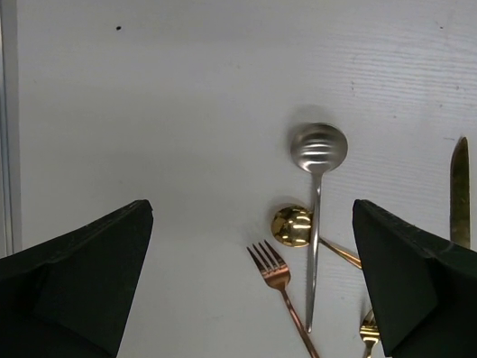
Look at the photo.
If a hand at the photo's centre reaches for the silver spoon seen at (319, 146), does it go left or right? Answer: right
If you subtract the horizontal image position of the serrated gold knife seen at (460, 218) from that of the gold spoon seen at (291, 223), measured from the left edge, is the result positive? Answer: no
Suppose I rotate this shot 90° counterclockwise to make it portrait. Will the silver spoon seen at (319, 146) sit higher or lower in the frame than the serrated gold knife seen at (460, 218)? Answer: lower
